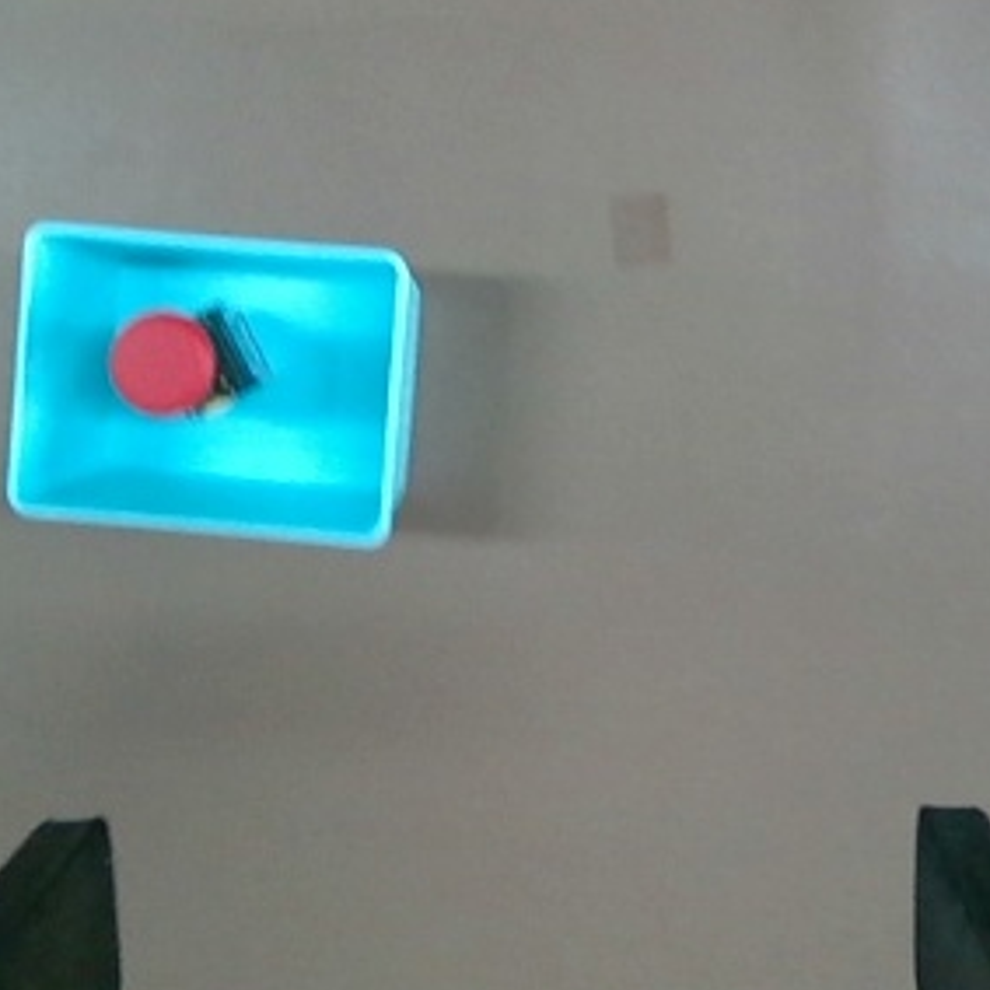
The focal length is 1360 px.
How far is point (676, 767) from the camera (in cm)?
57.1
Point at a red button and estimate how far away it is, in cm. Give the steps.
Location: (166, 355)
Opposite edges: (110, 363), (218, 363)
Size in pixels = 218 − 110 = 108 px
Real size ≈ 4.0 cm
Distance from the camera = focal length × real size / size in pixels = 1360 × 4.0 / 108 = 50.4 cm
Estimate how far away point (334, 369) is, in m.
0.572
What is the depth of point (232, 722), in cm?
57.6
